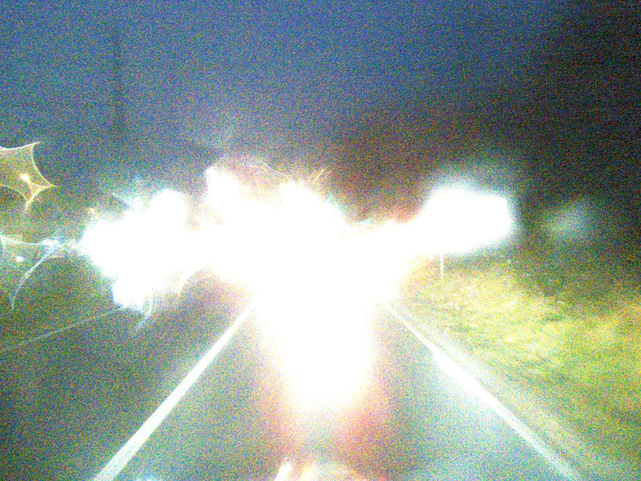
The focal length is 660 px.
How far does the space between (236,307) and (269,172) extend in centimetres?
279

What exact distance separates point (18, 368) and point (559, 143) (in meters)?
13.6

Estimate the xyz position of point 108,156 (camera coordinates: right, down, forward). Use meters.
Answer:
(-10.71, -4.05, 33.48)

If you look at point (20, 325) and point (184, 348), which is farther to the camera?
point (20, 325)

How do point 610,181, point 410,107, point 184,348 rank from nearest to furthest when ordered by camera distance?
point 184,348 → point 610,181 → point 410,107

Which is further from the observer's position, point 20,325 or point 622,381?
point 20,325

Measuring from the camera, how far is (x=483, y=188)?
57.0ft

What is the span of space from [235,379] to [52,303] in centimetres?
863

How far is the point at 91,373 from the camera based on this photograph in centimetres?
770

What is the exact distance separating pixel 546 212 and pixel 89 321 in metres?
11.4

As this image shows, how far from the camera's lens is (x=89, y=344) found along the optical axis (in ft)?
33.0

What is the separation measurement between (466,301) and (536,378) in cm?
678

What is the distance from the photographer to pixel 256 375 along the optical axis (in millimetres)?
7486

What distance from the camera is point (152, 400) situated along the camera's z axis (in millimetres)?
6401

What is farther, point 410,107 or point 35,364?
point 410,107

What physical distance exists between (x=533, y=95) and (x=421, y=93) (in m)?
2.81

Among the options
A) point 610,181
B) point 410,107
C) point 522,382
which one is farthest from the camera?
point 410,107

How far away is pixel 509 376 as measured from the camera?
7124mm

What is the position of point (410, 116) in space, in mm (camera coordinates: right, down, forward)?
(2362, -3102, 17371)

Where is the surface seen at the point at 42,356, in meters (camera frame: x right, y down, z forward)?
(-3.89, 1.54, 9.28)

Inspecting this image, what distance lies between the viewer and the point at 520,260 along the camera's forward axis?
1448 centimetres

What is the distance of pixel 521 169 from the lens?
56.6ft

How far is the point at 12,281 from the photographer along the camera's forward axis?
20.5 meters
